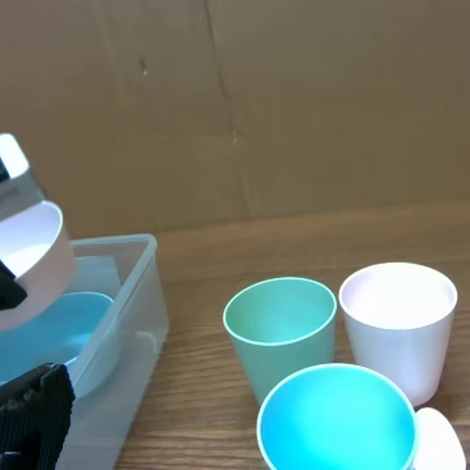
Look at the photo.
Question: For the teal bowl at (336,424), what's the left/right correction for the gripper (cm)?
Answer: 3.9 cm to the right

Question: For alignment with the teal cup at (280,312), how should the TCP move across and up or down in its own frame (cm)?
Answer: 0.9 cm to the right; 12.3 cm down

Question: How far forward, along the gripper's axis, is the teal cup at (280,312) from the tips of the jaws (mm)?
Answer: 204 mm

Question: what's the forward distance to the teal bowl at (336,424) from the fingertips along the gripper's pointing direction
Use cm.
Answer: 10.3 cm

